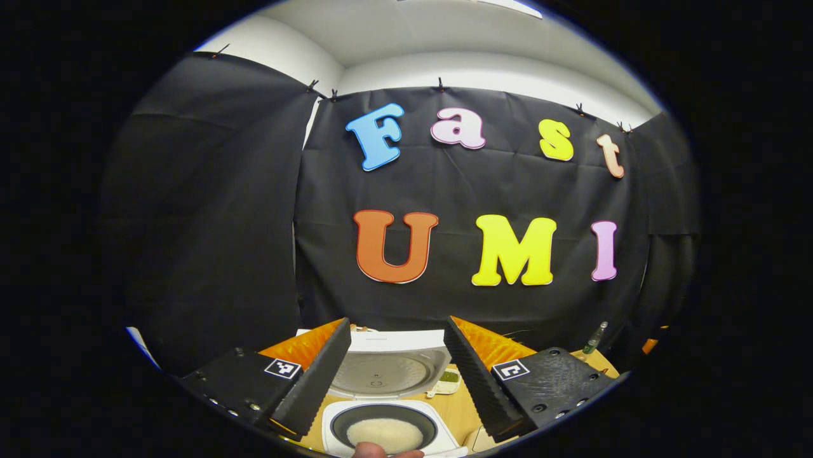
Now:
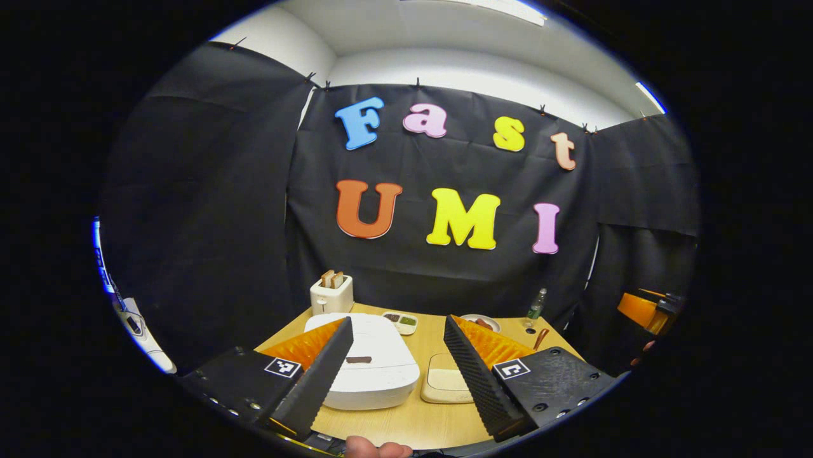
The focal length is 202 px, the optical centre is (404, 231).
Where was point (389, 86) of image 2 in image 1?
[406, 90]
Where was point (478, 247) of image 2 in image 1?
[533, 284]
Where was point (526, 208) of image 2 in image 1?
[583, 230]
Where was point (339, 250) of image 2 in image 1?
[363, 298]
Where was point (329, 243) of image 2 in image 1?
[350, 290]
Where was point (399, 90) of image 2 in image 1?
[419, 94]
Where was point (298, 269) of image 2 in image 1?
[315, 319]
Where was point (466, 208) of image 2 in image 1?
[518, 238]
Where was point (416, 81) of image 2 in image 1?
[439, 82]
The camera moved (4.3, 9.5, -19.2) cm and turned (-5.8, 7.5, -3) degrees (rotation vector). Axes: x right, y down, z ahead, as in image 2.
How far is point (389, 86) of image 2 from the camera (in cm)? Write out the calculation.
Same point in image 1: (406, 90)
Lens distortion: too large to triangulate
Depth: about 83.8 cm
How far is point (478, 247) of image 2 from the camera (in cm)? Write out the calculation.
Same point in image 1: (533, 284)
Lens distortion: too large to triangulate
Depth: about 89.4 cm
